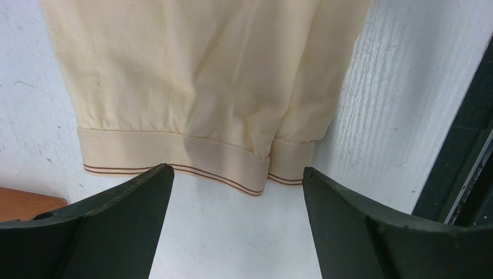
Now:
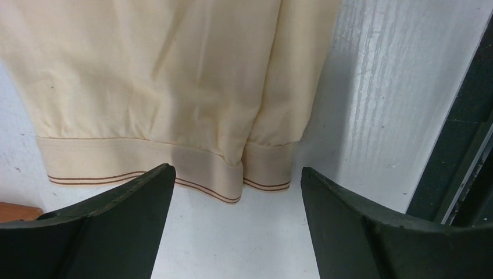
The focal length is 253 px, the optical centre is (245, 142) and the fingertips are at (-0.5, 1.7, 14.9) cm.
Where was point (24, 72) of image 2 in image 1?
[75, 69]
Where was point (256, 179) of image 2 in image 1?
[279, 174]
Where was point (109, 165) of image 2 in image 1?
[143, 156]
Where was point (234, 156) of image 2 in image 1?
[262, 150]
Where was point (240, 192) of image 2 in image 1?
[264, 186]
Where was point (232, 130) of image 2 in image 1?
[262, 127]
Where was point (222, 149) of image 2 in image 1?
[252, 144]
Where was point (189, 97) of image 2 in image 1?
[225, 96]
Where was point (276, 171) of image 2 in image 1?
[299, 166]
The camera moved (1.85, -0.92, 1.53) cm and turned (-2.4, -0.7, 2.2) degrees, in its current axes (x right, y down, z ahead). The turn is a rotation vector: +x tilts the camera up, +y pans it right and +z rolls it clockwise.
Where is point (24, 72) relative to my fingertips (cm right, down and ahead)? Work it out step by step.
Same point in image 1: (75, 69)
Lens distortion: small
With the camera's turn undone = (75, 69) rotated by (2.4, 0.7, -2.2) degrees = (74, 65)
Disparity in x = 74 - 24 = 50 px
Pixels from centre = 74 - 245 = -171 px
Depth = (focal length × move right - pixels from centre × move ahead) / disparity = (253 × 1.85 - (-171) × 1.53) / 50 = (468.05 - (-261.63)) / 50 = 729.68 / 50 = 14.6 cm
Right of the camera ≈ -13.0 cm
Down from the camera ≈ -4.1 cm
From the fingertips = (right, down, depth) - fingertips = (-13.0, -4.1, 14.6) - (-0.5, 1.7, 14.9) = (-12.5, -5.8, -0.3) cm
Between the fingers? no
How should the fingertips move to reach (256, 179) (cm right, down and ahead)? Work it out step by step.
Same point in image 1: (279, 174)
Lens distortion: small
With the camera's turn undone = (279, 174) rotated by (2.4, 0.7, -2.2) degrees = (283, 162)
Disparity in x = 283 - 256 = 27 px
Pixels from centre = 283 - 245 = 38 px
Depth = (focal length × move right - pixels from centre × move ahead) / disparity = (253 × 1.85 - 38 × 1.53) / 27 = (468.05 - 58.14) / 27 = 409.91 / 27 = 15.2 cm
Right of the camera = (x - centre x) × depth / focal length = (256 - 245) × 15.2 / 253 = 0.7 cm
Down from the camera = (y - centre y) × depth / focal length = (179 - 142) × 15.2 / 253 = 2.2 cm
From the fingertips = (right, down, depth) - fingertips = (0.7, 2.2, 15.2) - (-0.5, 1.7, 14.9) = (1.2, 0.5, 0.3) cm
Between the fingers? yes
